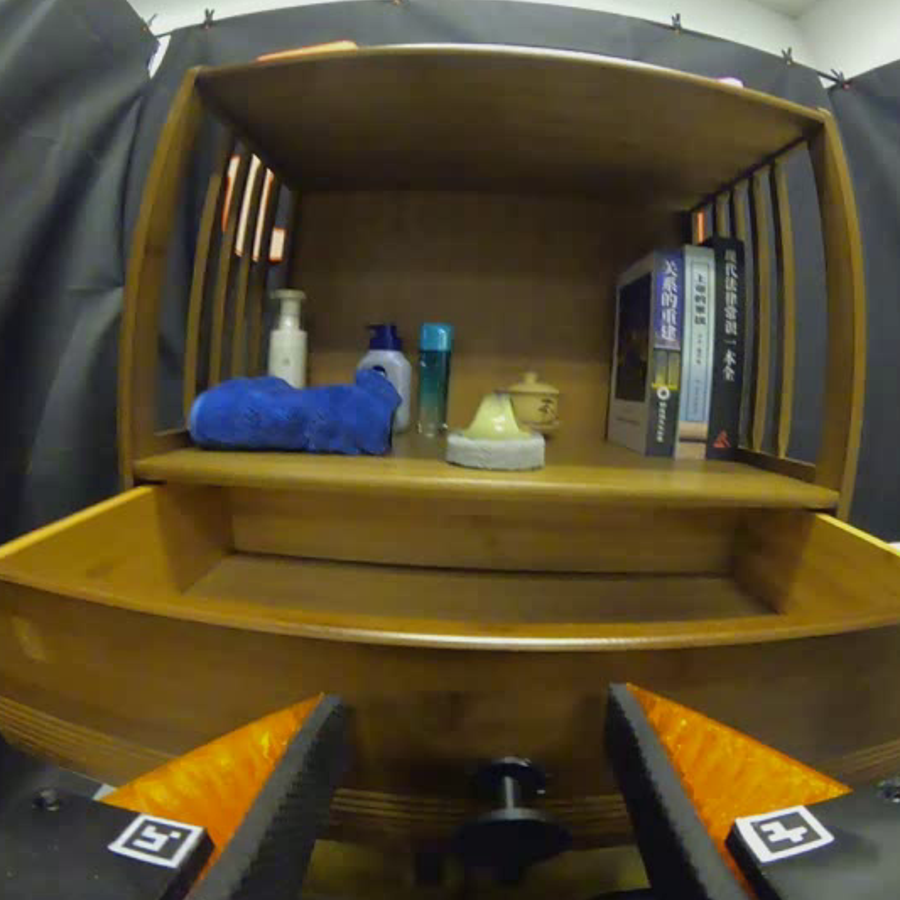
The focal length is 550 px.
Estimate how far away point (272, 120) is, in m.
0.409
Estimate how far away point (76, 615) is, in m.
0.145
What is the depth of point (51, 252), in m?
0.703
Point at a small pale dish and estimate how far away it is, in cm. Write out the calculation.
Pixel: (495, 439)
Edge pixels: (451, 430), (534, 430)
Apparent size = 534 - 451 = 83 px
Real size ~ 6.4 cm
Depth = focal length * real size / apparent size = 550 * 6.4 / 83 = 42.4 cm
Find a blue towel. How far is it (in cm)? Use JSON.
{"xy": [296, 416], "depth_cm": 41.4}
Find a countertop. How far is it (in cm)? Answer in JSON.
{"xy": [684, 482], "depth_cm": 38.8}
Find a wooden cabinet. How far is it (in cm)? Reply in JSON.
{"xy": [482, 360], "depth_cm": 69.3}
